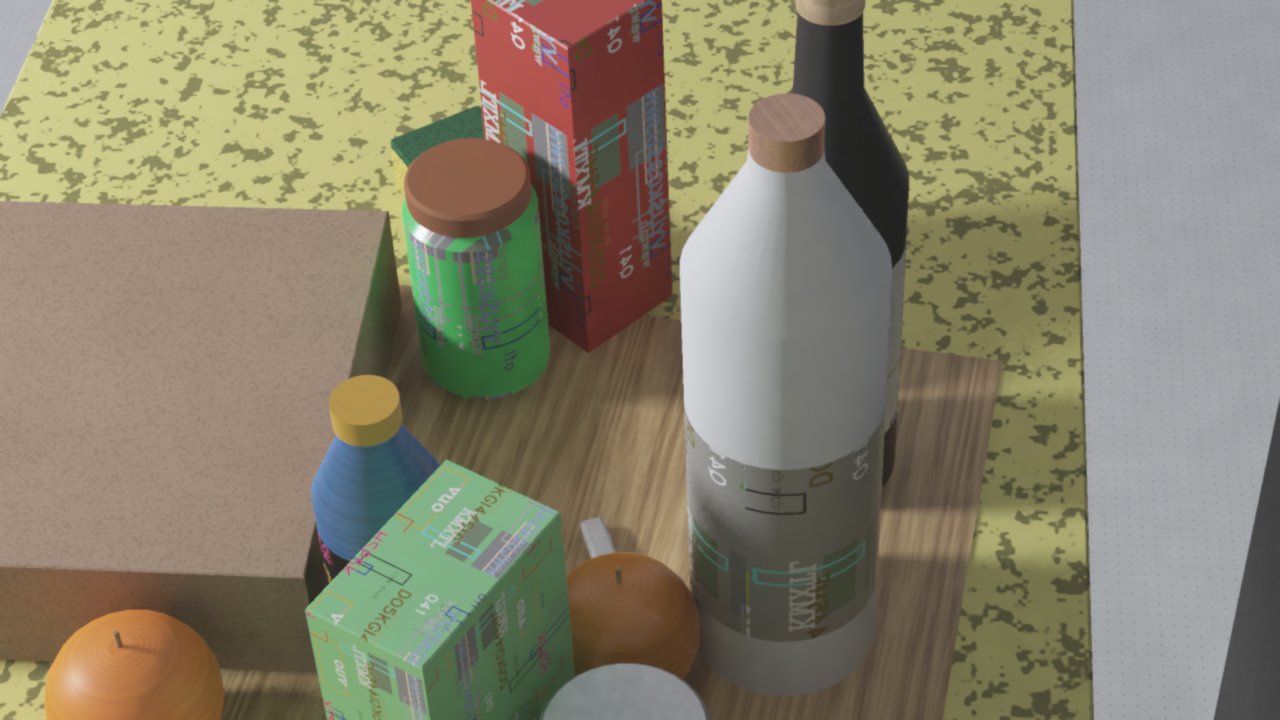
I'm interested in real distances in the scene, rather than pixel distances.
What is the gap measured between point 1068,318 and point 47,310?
0.537 meters

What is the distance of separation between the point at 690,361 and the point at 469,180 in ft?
0.768

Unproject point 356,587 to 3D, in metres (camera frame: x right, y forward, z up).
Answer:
(-0.115, 1.010, -0.092)

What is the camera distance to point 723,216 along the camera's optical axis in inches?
39.73

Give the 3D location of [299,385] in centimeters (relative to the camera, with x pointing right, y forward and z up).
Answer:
(-16.7, 122.6, -1.3)

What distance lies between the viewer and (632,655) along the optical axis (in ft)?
3.683

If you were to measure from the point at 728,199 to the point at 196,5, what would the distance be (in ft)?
2.189

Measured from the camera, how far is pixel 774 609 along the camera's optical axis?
1.125m

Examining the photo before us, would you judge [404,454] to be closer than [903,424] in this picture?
Yes

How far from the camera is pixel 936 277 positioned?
137.1 cm

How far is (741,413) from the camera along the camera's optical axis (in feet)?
3.419

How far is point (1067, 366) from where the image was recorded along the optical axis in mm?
1318

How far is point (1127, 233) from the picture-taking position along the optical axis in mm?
2715

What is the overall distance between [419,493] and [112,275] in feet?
1.043

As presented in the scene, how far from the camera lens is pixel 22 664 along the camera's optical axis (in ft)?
3.934

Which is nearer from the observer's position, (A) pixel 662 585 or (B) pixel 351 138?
(A) pixel 662 585

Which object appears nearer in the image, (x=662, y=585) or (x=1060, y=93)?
(x=662, y=585)

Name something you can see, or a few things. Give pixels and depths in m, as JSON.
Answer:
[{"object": "plug", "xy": [597, 537], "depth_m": 1.231}, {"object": "jar", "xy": [476, 268], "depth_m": 1.241}]
